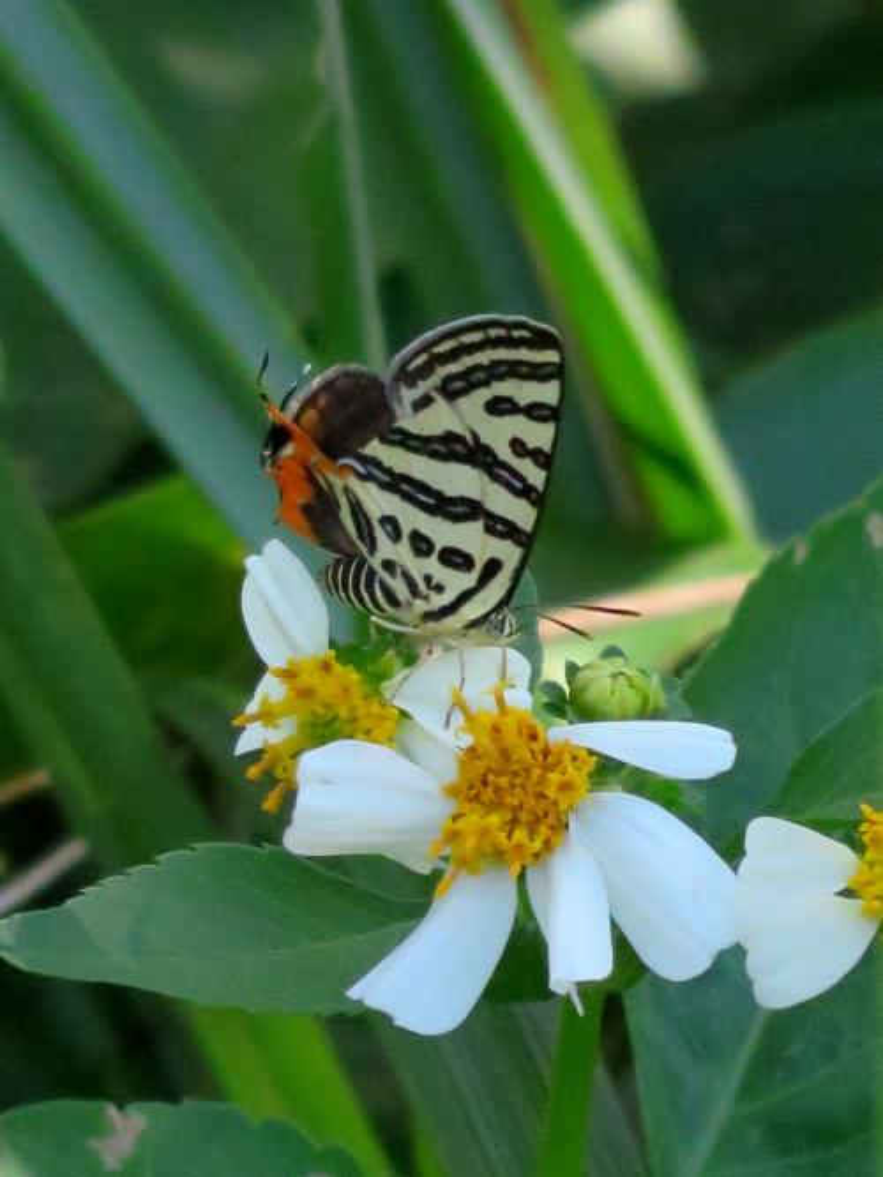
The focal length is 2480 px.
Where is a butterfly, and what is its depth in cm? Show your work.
Position in the image: (426, 473)
Endpoints: (359, 607), (507, 318)
Size in pixels = sqrt((507 - 359)**2 + (607 - 318)**2) = 325 px
Actual size ~ 2.3 cm
Depth = focal length * actual size / size in pixels = 2480 * 2.3 / 325 = 17.6 cm
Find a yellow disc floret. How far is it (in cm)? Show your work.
Position in the image: (509, 793)
Endpoints: (442, 893), (535, 720)
Size in pixels = sqrt((535 - 442)**2 + (893 - 720)**2) = 196 px
Actual size ~ 1.2 cm
Depth = focal length * actual size / size in pixels = 2480 * 1.2 / 196 = 15.2 cm
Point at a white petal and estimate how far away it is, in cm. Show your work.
Position in the image: (659, 883)
Endpoints: (599, 793), (710, 962)
Size in pixels = sqrt((710 - 599)**2 + (962 - 793)**2) = 202 px
Actual size ~ 1.2 cm
Depth = focal length * actual size / size in pixels = 2480 * 1.2 / 202 = 14.7 cm
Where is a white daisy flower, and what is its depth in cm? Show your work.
Position in the image: (511, 835)
Endpoints: (288, 828), (730, 870)
Size in pixels = sqrt((730 - 288)**2 + (870 - 828)**2) = 444 px
Actual size ~ 2.7 cm
Depth = focal length * actual size / size in pixels = 2480 * 2.7 / 444 = 15.1 cm
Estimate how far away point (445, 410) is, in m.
0.171
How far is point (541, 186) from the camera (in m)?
0.238
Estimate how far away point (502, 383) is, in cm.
17.0
